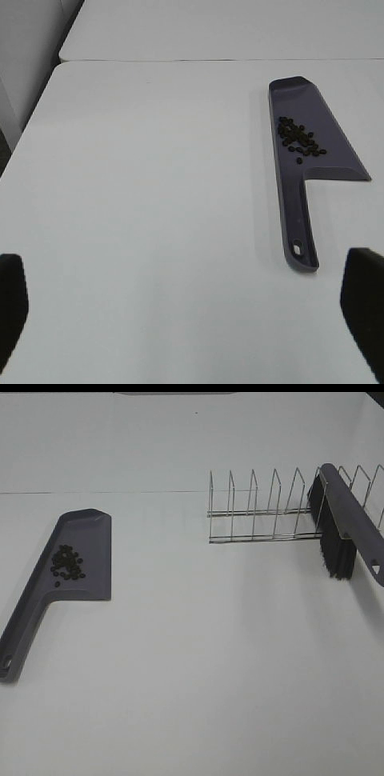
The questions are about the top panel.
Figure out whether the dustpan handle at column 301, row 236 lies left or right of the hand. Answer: I'd say right.
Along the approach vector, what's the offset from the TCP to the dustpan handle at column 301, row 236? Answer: Something like 265 millimetres.
